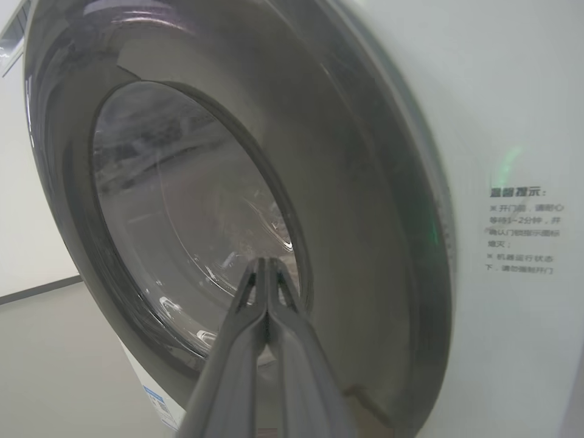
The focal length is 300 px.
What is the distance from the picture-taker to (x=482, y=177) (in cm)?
16.6

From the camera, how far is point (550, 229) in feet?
0.524

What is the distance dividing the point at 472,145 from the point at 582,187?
50 millimetres

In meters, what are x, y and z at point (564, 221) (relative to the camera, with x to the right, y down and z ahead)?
(0.132, 0.002, 0.156)

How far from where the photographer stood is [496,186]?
6.49 inches

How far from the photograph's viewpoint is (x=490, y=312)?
0.189 metres

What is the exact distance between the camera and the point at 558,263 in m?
0.163

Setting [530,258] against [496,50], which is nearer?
[496,50]

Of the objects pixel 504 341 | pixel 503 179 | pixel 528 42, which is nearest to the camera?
pixel 528 42

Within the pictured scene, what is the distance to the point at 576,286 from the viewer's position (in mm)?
163

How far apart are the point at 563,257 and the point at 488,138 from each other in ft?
0.235

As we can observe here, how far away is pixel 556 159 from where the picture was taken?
149 mm

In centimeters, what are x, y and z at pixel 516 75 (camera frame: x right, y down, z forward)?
(9.9, -6.4, 14.6)

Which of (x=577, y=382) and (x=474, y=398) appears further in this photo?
(x=474, y=398)

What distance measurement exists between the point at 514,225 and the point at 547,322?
61 millimetres

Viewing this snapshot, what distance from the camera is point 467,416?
0.224 meters

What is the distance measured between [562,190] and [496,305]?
0.242 ft

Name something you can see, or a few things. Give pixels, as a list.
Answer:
- washing machine door [355, 182]
